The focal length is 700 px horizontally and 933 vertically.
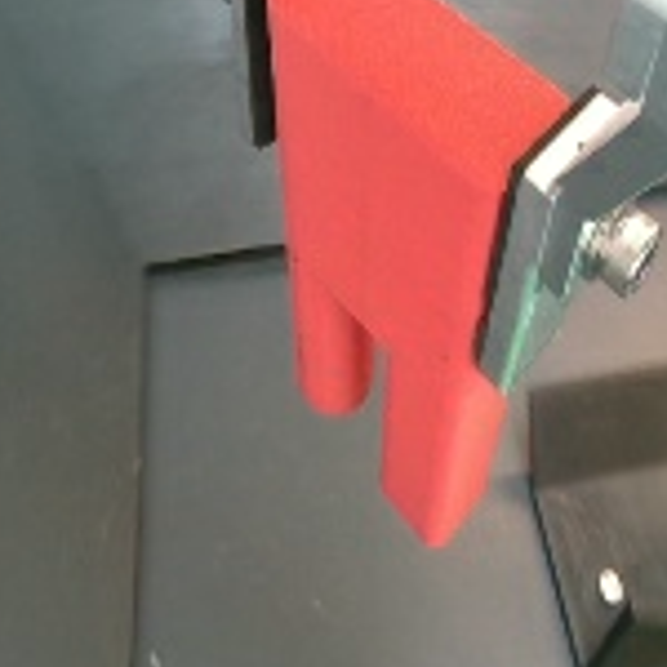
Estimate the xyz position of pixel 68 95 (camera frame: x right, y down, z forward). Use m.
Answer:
(-0.159, -0.107, 0.421)

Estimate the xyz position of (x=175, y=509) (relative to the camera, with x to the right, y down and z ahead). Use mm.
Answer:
(-83, 70, 367)

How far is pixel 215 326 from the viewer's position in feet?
1.384

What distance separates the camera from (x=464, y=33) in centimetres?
13.3

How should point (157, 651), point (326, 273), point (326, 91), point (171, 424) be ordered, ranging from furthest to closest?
point (171, 424) → point (157, 651) → point (326, 273) → point (326, 91)

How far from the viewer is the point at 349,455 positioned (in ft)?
1.242

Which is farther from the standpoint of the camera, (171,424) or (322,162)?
(171,424)

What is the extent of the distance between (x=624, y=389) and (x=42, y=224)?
0.316 metres

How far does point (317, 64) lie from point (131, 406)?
0.906ft

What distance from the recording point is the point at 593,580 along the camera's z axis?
335 mm

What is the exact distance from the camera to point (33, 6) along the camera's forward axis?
0.414 m

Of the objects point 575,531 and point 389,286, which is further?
point 575,531

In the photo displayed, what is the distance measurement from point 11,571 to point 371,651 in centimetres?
16.3

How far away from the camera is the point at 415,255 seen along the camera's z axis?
13.8 centimetres

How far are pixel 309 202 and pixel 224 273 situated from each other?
28.5 cm

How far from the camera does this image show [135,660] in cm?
33.1

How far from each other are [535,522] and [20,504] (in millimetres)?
250

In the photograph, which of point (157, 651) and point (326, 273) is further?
point (157, 651)

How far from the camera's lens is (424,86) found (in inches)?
4.99

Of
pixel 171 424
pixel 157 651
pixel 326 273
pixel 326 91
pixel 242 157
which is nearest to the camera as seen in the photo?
pixel 326 91

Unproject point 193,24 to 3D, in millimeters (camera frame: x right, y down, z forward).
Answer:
(-84, -139, 421)

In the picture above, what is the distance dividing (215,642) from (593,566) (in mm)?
187

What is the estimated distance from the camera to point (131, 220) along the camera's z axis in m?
0.431
